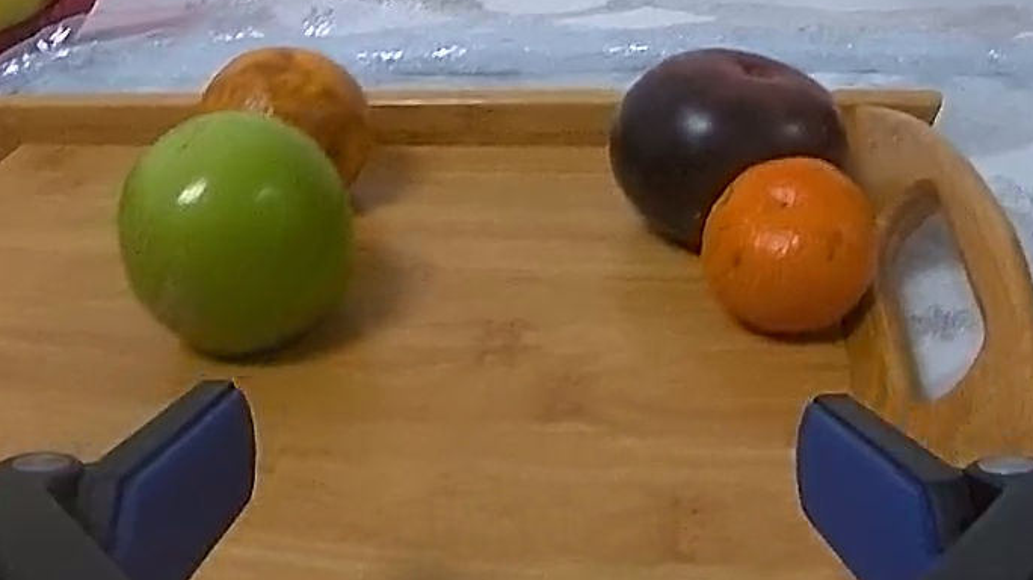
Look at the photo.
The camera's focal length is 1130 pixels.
Query: Ignore everything else; how wide is the tangerine at pixel [789, 240]?
a. 41mm
b. 8mm
c. 90mm
d. 19mm
Result: a. 41mm
Query: distance from camera to the wooden tray?
a. 30mm
b. 230mm
c. 117mm
d. 60mm
Result: b. 230mm
